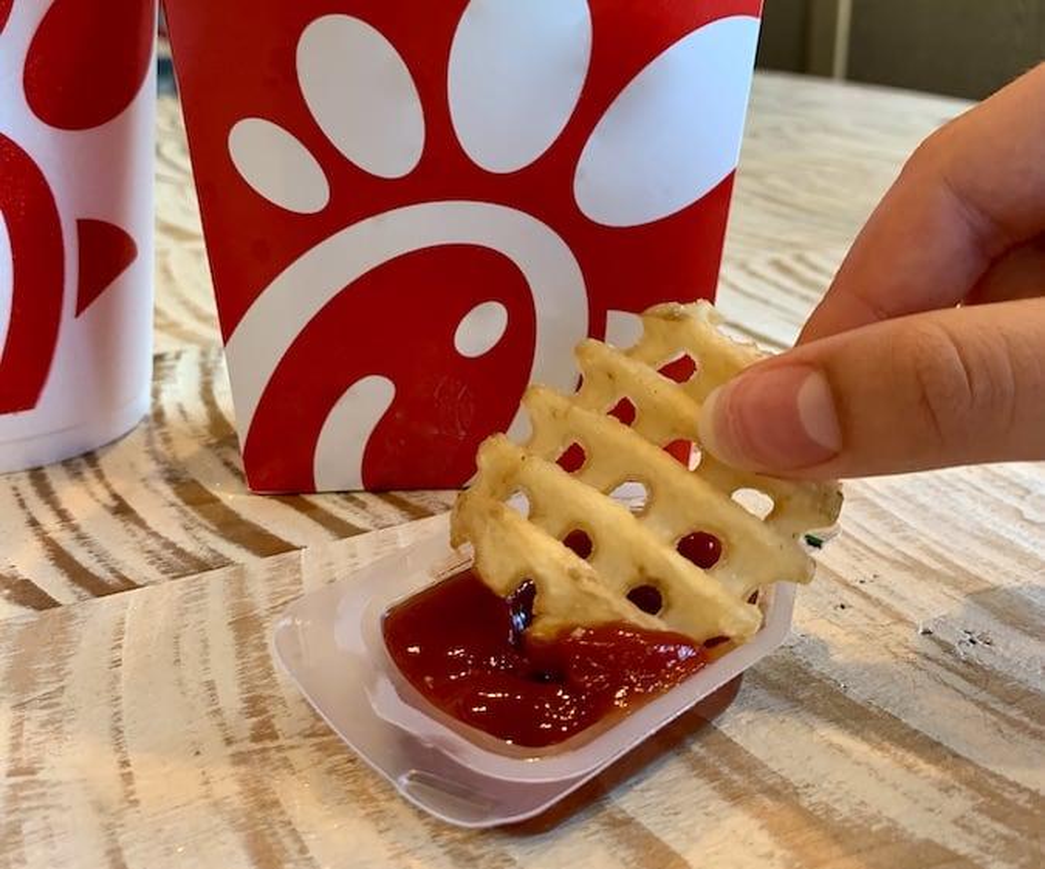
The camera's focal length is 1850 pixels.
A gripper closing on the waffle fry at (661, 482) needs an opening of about 4.7 cm.
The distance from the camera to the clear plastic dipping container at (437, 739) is 21.8 cm.
